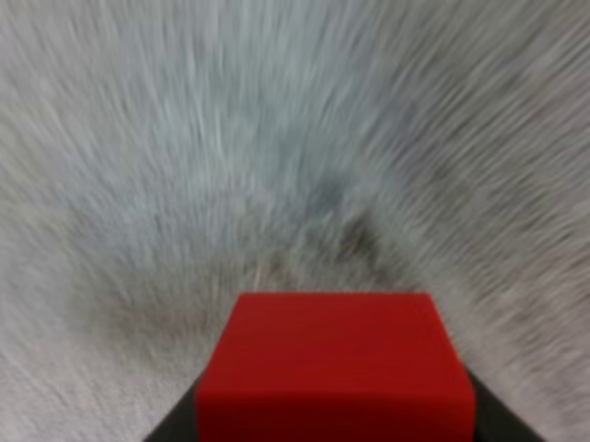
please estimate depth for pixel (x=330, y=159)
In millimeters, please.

Approx. 153 millimetres.

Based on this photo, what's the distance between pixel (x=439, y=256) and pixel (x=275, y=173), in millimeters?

Approx. 52 millimetres.

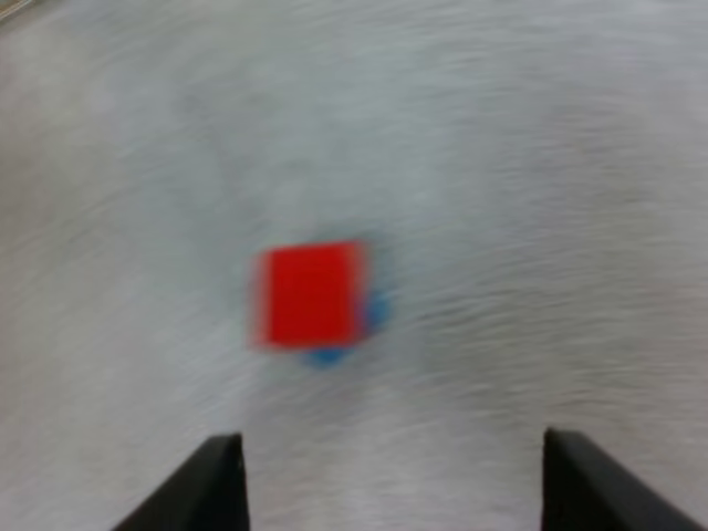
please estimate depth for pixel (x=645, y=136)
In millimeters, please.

Approx. 330 millimetres.

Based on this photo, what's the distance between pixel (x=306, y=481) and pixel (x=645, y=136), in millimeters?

Approx. 237 millimetres.

